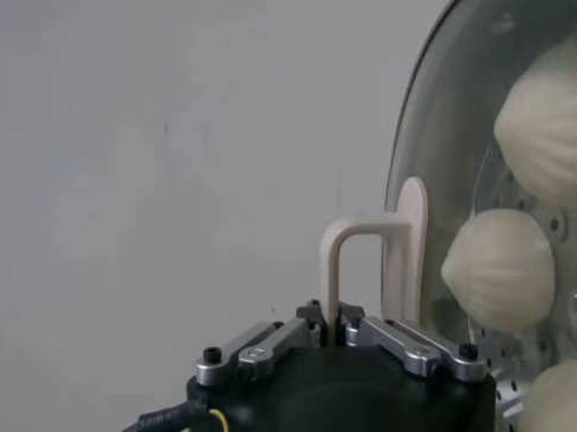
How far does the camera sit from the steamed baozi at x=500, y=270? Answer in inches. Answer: Roughly 9.4 in.
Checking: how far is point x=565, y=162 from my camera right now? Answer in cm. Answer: Roughly 17.8 cm.
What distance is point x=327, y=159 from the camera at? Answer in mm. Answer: Roughly 483 mm.
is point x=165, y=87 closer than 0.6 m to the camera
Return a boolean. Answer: True
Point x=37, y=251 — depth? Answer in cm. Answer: Roughly 50.6 cm.
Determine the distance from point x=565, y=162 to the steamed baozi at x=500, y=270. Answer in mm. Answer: Roughly 85 mm.
